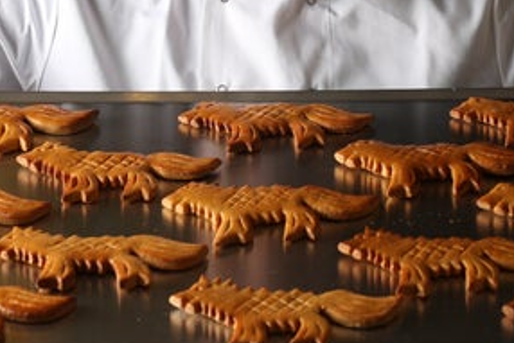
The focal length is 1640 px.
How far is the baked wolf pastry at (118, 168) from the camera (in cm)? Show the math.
Edges: (15, 158), (212, 175)
Real size ≈ 20.1 cm
Size in the image = √((212 − 15)² + (175 − 158)²) = 198 px
Distance = focal length × real size / size in the image = 1640 × 20.1 / 198 = 166.5 cm
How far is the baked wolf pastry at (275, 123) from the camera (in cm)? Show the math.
Edges: (178, 122), (371, 122)
Real size ≈ 21.1 cm
Size in the image = 371 − 178 = 193 px
Distance = focal length × real size / size in the image = 1640 × 21.1 / 193 = 179.3 cm
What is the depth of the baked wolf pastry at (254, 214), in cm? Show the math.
Edges: (161, 202), (380, 206)
Real size ≈ 20.9 cm
Size in the image = √((380 − 161)² + (206 − 202)²) = 219 px
Distance = focal length × real size / size in the image = 1640 × 20.9 / 219 = 156.5 cm
